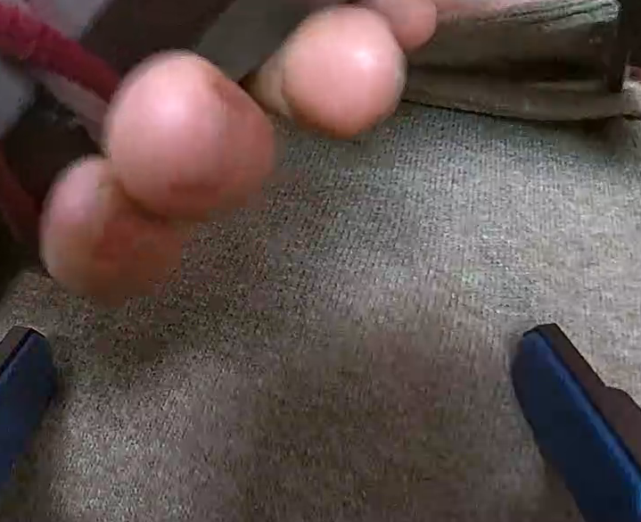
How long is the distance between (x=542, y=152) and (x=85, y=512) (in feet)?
0.528

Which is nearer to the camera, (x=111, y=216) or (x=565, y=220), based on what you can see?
(x=111, y=216)

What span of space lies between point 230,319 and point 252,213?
0.033 m

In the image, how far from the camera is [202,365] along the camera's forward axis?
0.114 m

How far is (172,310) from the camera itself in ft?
0.401

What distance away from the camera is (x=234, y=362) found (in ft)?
0.376

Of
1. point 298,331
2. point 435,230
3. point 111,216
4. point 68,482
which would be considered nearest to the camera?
point 111,216

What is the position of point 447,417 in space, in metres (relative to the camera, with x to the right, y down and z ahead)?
(0.026, 0.033, 0.108)

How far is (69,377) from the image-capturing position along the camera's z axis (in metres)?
0.110

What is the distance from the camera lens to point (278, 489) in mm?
98

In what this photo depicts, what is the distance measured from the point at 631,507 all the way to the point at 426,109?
0.143 m

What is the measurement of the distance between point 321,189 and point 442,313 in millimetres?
49

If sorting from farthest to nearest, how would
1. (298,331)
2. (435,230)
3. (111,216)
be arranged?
(435,230), (298,331), (111,216)

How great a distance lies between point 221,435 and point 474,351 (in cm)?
5.7

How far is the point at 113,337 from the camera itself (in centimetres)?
11.7

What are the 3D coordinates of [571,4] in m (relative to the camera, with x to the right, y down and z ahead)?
(0.076, -0.072, 0.137)

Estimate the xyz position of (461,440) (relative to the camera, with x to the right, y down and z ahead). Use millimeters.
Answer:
(29, 37, 105)

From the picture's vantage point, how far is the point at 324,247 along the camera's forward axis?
13.7 centimetres

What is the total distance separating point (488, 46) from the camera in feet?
0.512

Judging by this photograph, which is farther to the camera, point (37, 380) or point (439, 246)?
point (439, 246)

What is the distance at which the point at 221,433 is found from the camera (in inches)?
4.12

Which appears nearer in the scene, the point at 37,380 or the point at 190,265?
the point at 37,380

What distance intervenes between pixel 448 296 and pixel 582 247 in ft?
0.143
